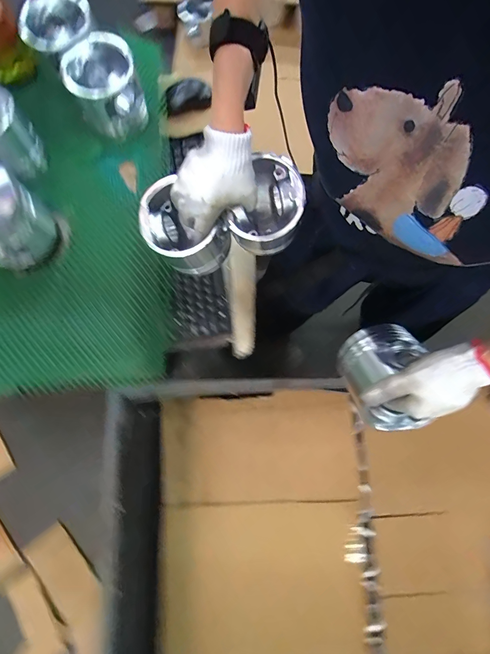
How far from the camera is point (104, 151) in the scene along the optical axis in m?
0.567

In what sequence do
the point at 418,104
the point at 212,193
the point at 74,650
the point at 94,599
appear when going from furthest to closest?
the point at 94,599 > the point at 74,650 > the point at 212,193 > the point at 418,104

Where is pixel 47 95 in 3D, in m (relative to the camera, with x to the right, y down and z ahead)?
(-0.372, -0.435, 0.598)

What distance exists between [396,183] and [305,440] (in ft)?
2.460

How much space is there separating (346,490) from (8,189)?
92.3 cm

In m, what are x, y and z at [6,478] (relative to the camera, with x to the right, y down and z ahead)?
(-0.918, 0.584, 1.225)

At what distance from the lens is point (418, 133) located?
20.5cm

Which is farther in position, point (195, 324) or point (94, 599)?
point (94, 599)

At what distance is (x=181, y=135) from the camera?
0.658 meters

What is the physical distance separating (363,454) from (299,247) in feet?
1.944

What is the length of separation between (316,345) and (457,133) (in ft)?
4.008

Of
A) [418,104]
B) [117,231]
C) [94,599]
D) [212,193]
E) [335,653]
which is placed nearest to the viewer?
[418,104]

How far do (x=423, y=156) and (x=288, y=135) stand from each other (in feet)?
1.620

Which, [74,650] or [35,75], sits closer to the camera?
[35,75]

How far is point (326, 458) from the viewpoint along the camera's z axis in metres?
0.836

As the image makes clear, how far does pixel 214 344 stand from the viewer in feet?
2.066

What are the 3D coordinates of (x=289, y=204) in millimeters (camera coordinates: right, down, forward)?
(58, -161, 417)

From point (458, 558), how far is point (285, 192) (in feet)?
3.063

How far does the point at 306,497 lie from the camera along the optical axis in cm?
80.4

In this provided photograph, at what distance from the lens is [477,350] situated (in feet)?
1.015

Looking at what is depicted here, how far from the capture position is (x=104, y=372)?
0.570m

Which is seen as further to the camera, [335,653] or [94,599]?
[94,599]

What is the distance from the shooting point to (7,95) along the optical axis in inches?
19.74
